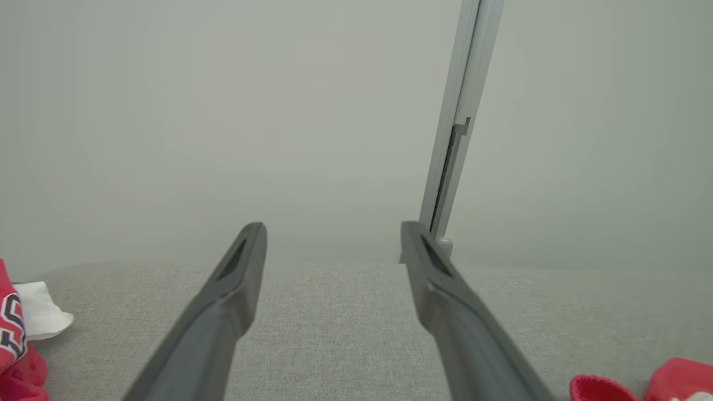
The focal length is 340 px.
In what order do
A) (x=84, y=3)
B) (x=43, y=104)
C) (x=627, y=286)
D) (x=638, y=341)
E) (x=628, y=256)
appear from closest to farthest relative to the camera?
1. (x=638, y=341)
2. (x=627, y=286)
3. (x=84, y=3)
4. (x=43, y=104)
5. (x=628, y=256)

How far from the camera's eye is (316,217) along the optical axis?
2.378 feet

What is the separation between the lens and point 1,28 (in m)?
0.52

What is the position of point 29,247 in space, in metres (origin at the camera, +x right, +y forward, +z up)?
(-0.715, 0.687, -0.102)

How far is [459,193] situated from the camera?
734 millimetres

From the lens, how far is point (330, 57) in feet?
1.98

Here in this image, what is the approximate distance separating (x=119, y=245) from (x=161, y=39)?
1.443ft

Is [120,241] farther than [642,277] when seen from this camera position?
Yes

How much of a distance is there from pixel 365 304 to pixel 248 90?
45.5cm

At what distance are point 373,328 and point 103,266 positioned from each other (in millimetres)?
325

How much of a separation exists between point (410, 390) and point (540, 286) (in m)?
0.25

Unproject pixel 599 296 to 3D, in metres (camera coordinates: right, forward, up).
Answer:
(0.290, 0.404, -0.115)

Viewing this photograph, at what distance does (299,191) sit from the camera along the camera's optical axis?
69.8 centimetres

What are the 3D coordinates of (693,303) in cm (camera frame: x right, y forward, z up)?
(41.7, 41.3, -12.8)

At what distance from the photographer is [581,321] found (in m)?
0.35

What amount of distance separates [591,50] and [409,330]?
2.098 feet

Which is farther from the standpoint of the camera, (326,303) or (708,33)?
(708,33)

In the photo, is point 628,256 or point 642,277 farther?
point 628,256

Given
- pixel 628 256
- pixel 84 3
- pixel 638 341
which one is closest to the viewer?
pixel 638 341

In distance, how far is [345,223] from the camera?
73.7 centimetres

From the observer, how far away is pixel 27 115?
583mm

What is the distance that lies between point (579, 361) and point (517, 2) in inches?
22.61

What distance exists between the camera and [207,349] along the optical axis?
2.54 inches
